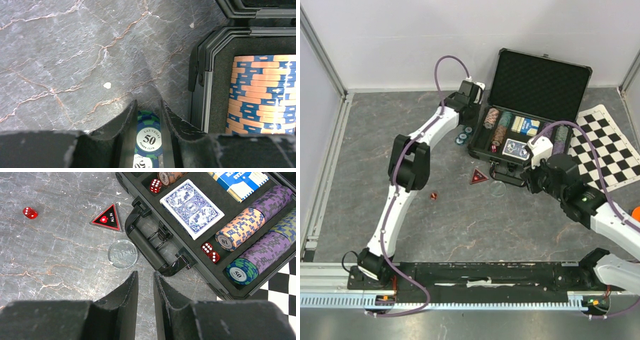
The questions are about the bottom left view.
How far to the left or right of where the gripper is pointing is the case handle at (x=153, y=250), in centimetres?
1.3 cm to the right
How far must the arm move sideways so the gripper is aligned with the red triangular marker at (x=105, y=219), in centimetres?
8.3 cm to the left
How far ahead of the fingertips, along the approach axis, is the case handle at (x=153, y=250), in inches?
3.9 in
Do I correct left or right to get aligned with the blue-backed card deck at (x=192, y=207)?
right
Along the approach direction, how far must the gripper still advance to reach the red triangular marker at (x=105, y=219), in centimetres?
17.2 cm
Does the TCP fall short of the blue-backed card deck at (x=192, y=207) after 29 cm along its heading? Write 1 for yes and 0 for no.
0
